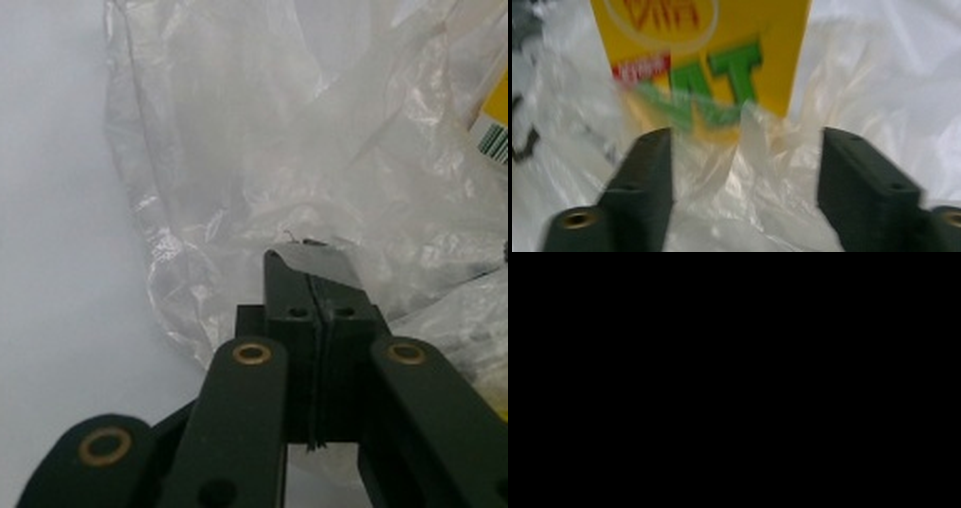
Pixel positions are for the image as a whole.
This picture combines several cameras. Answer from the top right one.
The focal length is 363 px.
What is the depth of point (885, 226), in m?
0.070
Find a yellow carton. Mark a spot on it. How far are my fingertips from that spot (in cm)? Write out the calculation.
Where the fingertips would meet: pixel (745, 160), depth ≈ 11.2 cm
Yellow carton: pixel (701, 17), depth ≈ 10.3 cm
Forward = object depth - fingertip depth = 10.3 - 11.2 = -0.9 cm
Right of the fingertips ≈ -1.3 cm
Down from the fingertips ≈ -4.1 cm
Total distance = √(forward² + right² + down²) = √((-0.9)² + (-1.3)² + (-4.1)²) = 4.4 cm
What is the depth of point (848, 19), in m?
0.239
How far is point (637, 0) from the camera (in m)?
0.103
